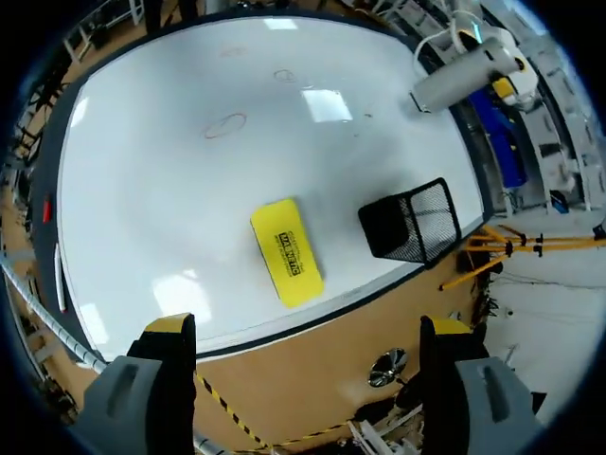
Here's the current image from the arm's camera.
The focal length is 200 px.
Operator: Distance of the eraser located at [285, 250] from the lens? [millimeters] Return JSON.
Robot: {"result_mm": 203}
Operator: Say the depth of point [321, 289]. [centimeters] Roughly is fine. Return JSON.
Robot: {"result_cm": 21}
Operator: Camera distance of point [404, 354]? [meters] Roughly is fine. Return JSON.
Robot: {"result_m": 1.24}
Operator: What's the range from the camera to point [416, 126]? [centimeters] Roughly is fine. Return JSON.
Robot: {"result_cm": 31}
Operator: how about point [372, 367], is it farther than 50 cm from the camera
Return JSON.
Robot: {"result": true}
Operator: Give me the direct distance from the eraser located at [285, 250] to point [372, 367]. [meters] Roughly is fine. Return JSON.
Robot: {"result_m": 1.45}
